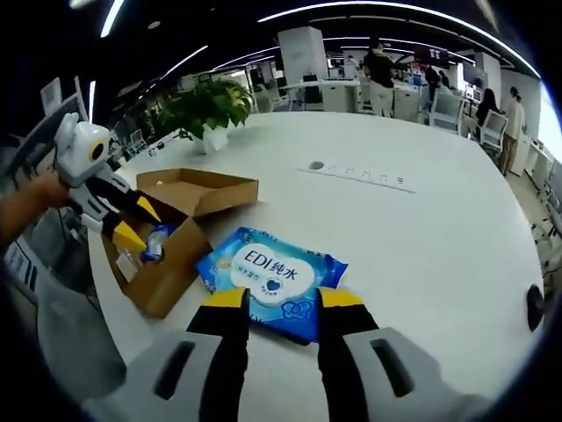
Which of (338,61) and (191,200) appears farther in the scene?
(338,61)

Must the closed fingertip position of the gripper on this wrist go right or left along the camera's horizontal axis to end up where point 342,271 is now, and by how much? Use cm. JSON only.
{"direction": "right", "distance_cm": 5.6}

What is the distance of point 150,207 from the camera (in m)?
0.22

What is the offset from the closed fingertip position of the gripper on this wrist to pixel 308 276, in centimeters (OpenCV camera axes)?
(1.9, 2.3, 7.2)

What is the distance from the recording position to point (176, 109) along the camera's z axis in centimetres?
49.0

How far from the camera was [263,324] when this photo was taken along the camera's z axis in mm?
163

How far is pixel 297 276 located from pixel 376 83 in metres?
2.68

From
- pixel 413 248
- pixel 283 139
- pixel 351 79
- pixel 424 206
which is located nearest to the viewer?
pixel 413 248

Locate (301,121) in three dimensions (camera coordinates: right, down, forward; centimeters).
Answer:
(9.1, -39.4, 78.2)

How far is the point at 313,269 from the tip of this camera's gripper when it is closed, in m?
0.08

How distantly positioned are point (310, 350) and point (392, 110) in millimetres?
2759

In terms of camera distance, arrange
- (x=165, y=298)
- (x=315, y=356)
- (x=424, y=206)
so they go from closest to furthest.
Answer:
(x=315, y=356), (x=165, y=298), (x=424, y=206)

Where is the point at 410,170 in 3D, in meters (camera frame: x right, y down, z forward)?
(0.325, -0.095, 0.379)

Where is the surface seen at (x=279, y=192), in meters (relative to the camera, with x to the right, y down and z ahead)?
(-0.005, -0.034, 0.397)

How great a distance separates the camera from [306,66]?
4.05 meters

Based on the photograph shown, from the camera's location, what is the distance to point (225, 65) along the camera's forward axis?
15.270 ft

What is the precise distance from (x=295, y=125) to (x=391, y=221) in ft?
2.04

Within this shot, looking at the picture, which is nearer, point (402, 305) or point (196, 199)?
point (402, 305)

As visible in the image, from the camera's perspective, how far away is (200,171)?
0.44 meters

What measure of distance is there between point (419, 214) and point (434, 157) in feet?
0.97

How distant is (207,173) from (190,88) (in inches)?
13.81

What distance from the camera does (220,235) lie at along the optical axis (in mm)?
330

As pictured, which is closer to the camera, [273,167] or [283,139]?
[273,167]

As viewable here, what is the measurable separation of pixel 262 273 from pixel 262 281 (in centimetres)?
1.2

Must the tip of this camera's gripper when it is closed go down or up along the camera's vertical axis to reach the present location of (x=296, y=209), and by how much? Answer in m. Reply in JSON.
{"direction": "up", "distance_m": 0.052}

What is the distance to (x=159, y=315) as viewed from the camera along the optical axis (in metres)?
0.20

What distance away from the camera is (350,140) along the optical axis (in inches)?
21.65
